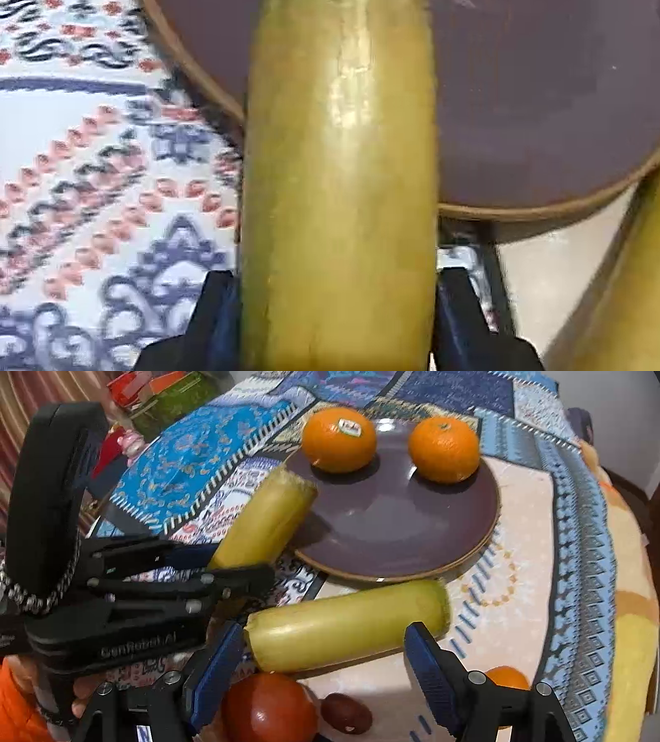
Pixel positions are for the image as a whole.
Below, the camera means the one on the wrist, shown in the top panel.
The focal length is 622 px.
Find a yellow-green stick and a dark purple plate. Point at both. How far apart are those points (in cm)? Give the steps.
Yellow-green stick: at (340, 187), depth ≈ 10.2 cm
Dark purple plate: at (541, 65), depth ≈ 19.1 cm
Offset across the image ≈ 7.1 cm
Depth offset = 19.1 - 10.2 = 8.9 cm
Total distance = sqrt(offset across the image^2 + depth offset^2) = sqrt(7.1^2 + 8.9^2) = 11.4 cm
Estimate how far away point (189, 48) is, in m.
0.146
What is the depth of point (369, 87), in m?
0.107
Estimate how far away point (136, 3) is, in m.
0.165
